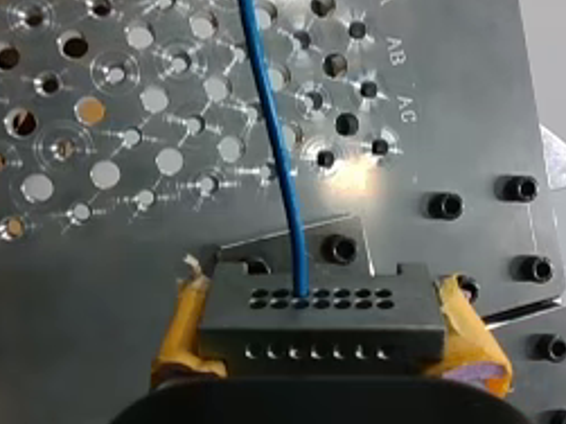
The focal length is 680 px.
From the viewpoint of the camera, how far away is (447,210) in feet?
0.776

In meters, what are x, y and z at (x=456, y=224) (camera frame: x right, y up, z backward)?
(0.061, -0.004, -0.238)

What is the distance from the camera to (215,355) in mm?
113

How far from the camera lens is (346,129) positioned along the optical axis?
228mm

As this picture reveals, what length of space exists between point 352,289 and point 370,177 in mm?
114

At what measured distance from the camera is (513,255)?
9.57 inches

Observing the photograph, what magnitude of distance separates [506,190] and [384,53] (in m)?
0.066

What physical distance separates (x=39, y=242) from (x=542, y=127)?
0.611 feet

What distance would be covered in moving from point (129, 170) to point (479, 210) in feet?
0.398

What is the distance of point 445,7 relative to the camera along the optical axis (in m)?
0.233

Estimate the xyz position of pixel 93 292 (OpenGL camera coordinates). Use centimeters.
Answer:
(-5.9, -2.5, -21.3)

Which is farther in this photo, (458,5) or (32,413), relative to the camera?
(458,5)

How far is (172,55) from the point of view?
21.4 centimetres

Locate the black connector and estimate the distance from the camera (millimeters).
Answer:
(323, 314), 113 millimeters

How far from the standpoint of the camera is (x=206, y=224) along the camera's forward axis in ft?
0.719

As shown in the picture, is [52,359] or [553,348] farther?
[553,348]

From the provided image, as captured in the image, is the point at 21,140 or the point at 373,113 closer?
the point at 21,140

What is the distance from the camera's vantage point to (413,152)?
9.19 inches
